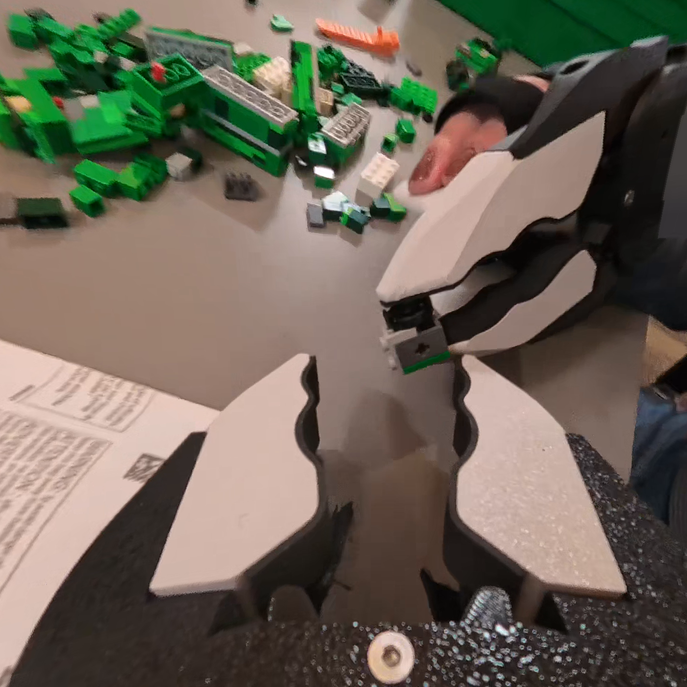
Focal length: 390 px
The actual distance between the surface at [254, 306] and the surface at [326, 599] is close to 133 millimetres.
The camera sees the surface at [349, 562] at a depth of 143 millimetres.
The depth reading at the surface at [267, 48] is 331 millimetres.
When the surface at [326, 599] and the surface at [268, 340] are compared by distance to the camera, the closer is the surface at [326, 599].
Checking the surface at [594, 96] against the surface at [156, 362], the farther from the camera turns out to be the surface at [156, 362].
